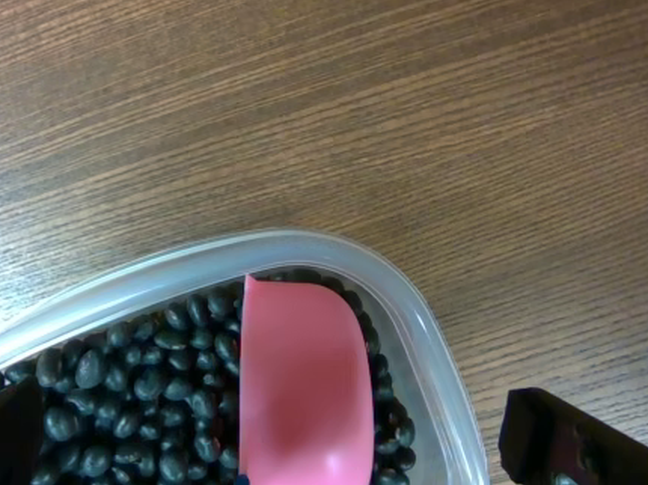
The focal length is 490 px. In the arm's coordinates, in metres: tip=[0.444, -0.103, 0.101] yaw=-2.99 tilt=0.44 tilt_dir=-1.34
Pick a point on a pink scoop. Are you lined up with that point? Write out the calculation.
Pink scoop: at (320, 369)
Going straight down, the gripper lands at: (285, 361)
Gap right in the image: about 0.010 m
Gap up in the image: about -0.002 m
Image right, in the arm's axes = (cos(yaw), sin(yaw)) = (cos(-2.99), sin(-2.99)) = (-0.989, -0.151)
Image up, in the arm's axes = (-sin(yaw), cos(yaw)) = (0.151, -0.989)
Move = gap right * image right + gap up * image up = 0.010 * (-0.989, -0.151) + (-0.002) * (0.151, -0.989) = (-0.010, 0.000) m
Target = tip + move = (0.444, -0.103) + (-0.010, 0.000) = (0.434, -0.103) m
Length of the move = sqrt((-0.010)^2 + 0.000^2) = 0.010 m
Lined up (within 0.02 m)? 0.010 < 0.02, so yes
